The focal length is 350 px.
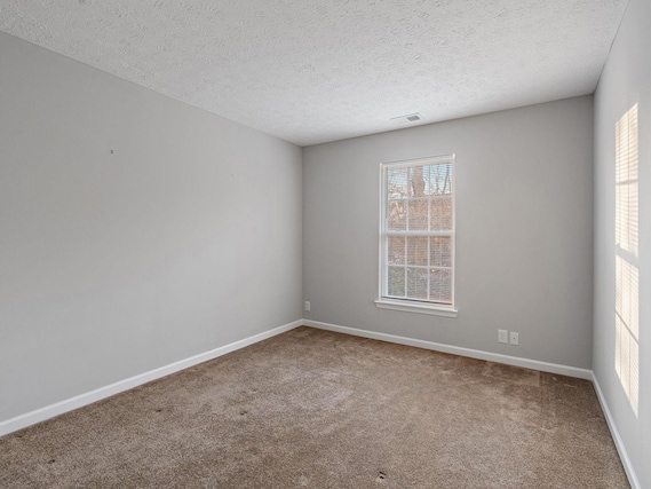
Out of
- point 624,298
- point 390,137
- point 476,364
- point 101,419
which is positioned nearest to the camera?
point 624,298

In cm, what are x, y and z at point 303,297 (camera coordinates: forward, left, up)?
(508, 32, -76)

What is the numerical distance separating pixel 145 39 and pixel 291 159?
2626 millimetres

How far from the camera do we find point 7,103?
7.51ft

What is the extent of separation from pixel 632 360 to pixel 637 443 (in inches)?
15.7

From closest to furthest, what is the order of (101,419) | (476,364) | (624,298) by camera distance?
(624,298) → (101,419) → (476,364)

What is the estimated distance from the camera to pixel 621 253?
2.14 m

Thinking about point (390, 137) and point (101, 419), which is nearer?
point (101, 419)

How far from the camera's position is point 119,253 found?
292 cm

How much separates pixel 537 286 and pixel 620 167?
1567 mm

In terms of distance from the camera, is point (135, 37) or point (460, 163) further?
point (460, 163)

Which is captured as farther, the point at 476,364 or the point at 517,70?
the point at 476,364

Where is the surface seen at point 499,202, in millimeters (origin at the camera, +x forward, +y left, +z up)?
(3627, -1765, 431)

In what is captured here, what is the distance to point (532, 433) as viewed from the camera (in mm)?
2337

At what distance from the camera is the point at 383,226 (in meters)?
4.46

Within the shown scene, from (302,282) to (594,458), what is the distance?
142 inches

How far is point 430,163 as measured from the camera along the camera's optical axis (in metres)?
4.10

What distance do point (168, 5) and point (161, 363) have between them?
9.28 ft

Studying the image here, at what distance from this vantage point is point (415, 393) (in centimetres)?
293

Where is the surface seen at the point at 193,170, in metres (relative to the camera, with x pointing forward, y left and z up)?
(3.53, 1.32, 0.75)

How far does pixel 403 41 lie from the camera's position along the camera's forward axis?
92.6 inches

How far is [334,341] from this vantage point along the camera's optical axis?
4.32 meters

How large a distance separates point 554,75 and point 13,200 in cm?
404
